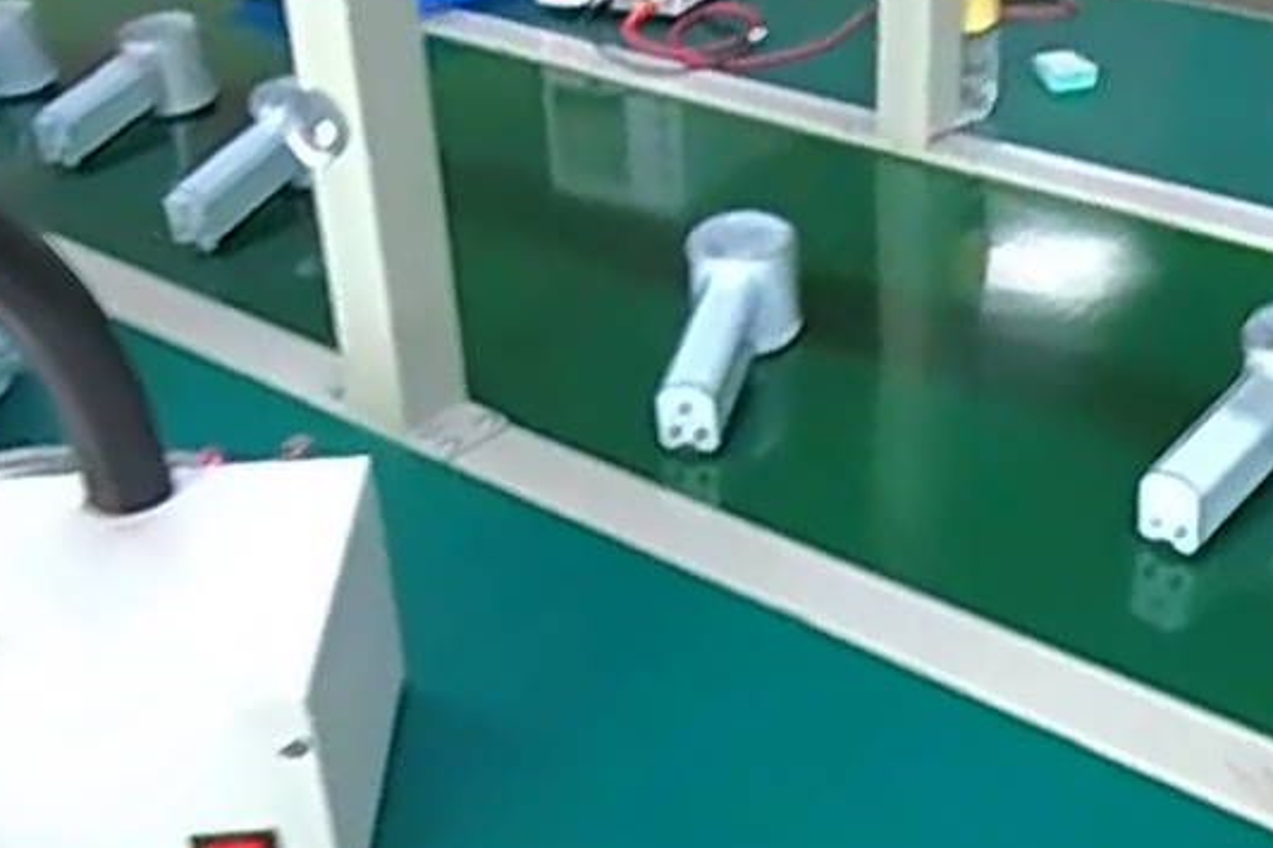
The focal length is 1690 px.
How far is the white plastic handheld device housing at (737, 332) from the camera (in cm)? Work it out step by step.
Edges: (759, 209), (710, 455)
Real size ≈ 12.3 cm
Apparent size = √((759 - 710)² + (455 - 209)²) = 251 px
Depth = focal length · real size / apparent size = 1690 · 12.3 / 251 = 82.8 cm
